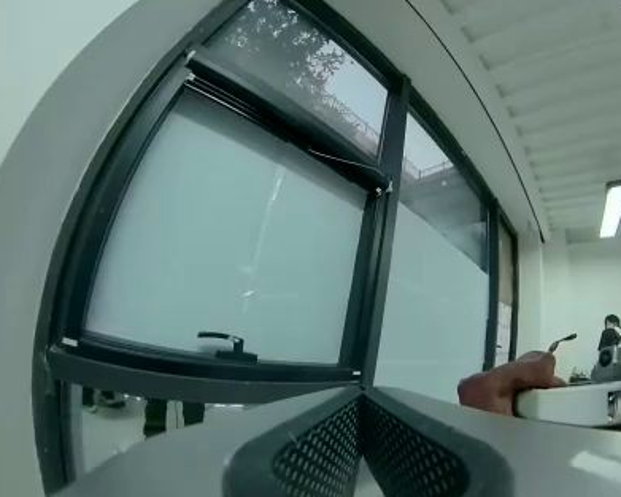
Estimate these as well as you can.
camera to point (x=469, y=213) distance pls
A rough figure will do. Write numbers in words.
five feet

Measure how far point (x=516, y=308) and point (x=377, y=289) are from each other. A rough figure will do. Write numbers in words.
eight feet

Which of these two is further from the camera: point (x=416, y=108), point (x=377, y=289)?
point (x=416, y=108)

